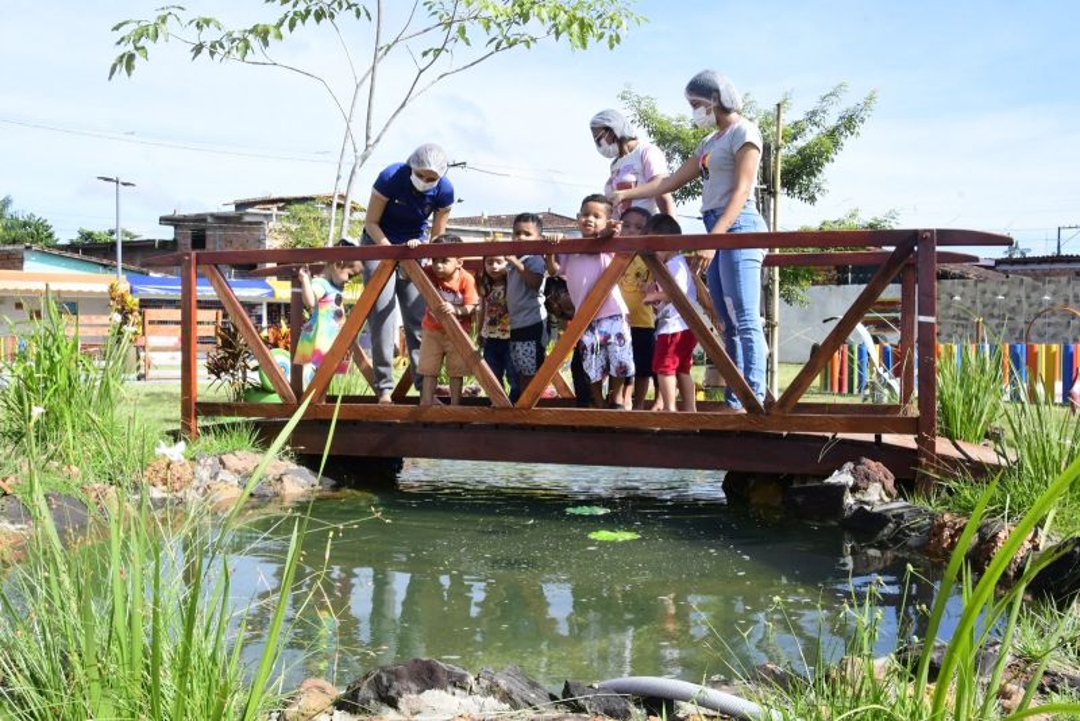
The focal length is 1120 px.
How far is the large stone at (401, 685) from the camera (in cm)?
270.9
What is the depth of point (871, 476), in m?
5.633
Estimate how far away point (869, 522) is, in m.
5.379
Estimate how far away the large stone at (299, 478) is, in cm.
681.2
